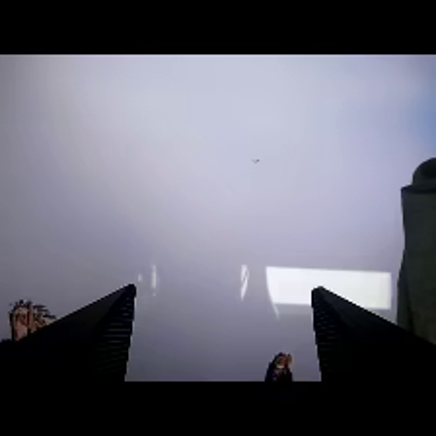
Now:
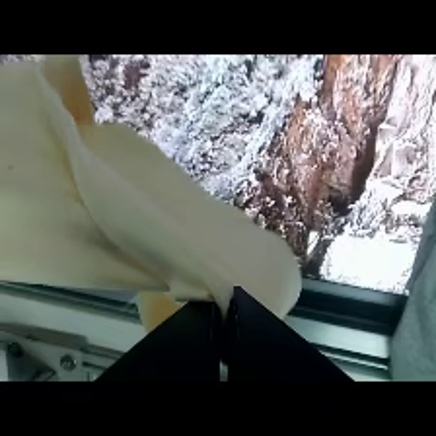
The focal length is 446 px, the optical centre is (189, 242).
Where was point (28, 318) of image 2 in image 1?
out of view
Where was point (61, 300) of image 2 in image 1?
out of view
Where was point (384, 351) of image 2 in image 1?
out of view
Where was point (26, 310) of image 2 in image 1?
out of view
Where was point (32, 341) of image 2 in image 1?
out of view
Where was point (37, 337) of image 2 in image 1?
out of view
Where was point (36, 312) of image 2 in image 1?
out of view
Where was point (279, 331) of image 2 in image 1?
on the gripper
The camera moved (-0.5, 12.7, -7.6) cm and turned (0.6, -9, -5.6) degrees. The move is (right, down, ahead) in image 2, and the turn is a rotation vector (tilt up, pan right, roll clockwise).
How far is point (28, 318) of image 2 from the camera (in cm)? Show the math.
Same point in image 1: out of view, so can't triangulate
Estimated depth ≈ 52.9 cm
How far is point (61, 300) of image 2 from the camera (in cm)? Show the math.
Same point in image 1: out of view, so can't triangulate
Estimated depth ≈ 51.3 cm
